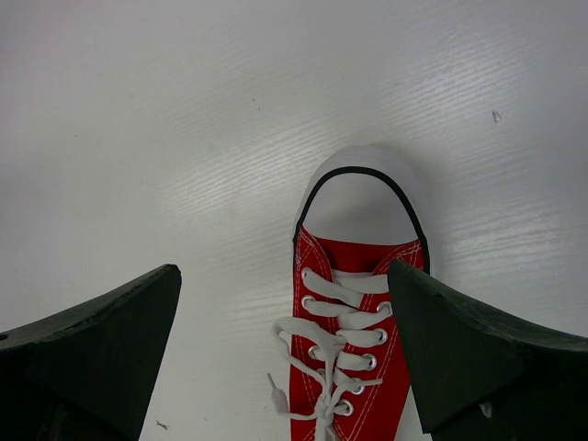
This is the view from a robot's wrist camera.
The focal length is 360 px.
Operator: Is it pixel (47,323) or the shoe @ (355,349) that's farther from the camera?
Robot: The shoe @ (355,349).
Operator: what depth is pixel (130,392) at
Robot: About 104 mm.
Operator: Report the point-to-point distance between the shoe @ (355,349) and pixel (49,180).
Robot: About 297 mm.
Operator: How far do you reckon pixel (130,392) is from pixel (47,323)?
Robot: About 33 mm.
